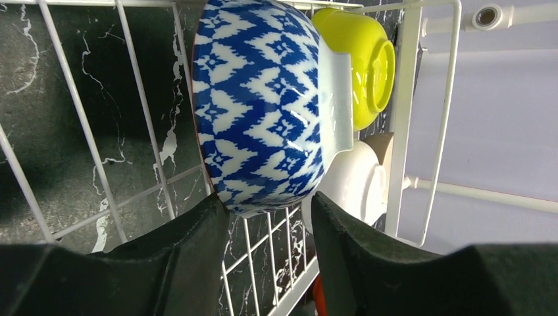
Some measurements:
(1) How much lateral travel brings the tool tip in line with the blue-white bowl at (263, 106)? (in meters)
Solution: left by 0.001
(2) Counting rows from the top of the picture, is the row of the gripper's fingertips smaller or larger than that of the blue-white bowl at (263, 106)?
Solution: larger
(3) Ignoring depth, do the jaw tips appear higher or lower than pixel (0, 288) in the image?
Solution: higher
